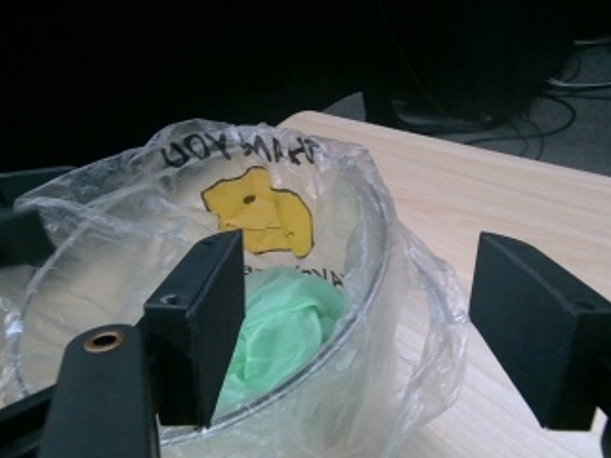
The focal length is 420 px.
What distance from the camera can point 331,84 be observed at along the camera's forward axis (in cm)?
143.5

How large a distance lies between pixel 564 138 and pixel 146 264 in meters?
1.507

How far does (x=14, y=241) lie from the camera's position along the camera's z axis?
0.175 metres

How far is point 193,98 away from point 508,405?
3.375ft

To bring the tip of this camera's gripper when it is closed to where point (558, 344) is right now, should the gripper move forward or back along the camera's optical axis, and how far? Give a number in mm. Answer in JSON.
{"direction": "back", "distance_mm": 44}

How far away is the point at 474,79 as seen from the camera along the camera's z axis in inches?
55.43

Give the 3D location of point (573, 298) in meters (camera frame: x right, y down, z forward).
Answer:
(0.045, 0.012, 0.068)

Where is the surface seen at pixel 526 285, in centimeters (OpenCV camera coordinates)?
(4.2, 1.1, 7.8)

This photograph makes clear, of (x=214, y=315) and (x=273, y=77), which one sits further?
(x=273, y=77)

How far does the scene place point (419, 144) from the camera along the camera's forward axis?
458 mm

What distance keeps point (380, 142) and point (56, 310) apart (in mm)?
376

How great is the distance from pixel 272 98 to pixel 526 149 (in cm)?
85.8

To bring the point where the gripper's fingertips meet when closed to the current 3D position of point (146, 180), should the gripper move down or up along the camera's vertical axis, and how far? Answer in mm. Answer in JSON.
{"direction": "up", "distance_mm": 34}

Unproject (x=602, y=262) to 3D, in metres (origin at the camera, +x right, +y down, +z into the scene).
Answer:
(0.218, 0.025, 0.296)

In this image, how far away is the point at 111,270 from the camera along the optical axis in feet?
0.741

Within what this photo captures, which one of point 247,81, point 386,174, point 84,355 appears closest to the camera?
point 84,355

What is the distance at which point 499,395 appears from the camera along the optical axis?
9.88 inches

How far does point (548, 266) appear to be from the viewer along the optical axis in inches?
3.10

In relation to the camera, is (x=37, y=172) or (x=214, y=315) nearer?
(x=214, y=315)

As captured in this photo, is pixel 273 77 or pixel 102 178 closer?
pixel 102 178

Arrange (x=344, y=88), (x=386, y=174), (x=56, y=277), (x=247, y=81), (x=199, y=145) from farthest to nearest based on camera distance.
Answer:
(x=344, y=88) → (x=247, y=81) → (x=386, y=174) → (x=199, y=145) → (x=56, y=277)

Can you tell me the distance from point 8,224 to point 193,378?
0.480 ft

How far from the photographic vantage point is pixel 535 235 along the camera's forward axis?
0.330 meters

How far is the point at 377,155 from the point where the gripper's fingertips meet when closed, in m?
0.370

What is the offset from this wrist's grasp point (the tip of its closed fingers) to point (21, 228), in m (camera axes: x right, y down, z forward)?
(-0.130, -0.007, 0.063)

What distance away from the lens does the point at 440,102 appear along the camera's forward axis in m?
1.507

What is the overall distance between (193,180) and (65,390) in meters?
0.196
